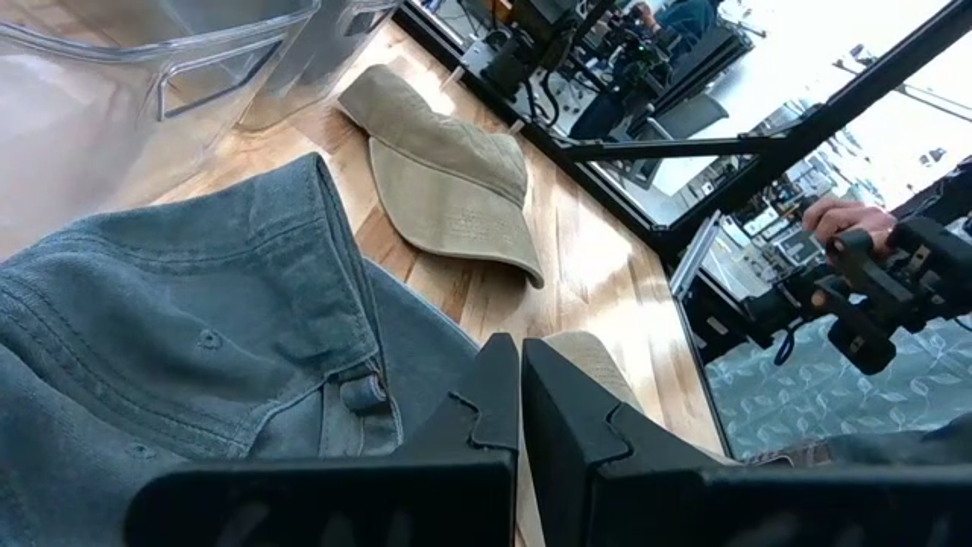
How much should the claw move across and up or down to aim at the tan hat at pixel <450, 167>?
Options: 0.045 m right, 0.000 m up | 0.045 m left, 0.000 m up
0.045 m left, 0.000 m up
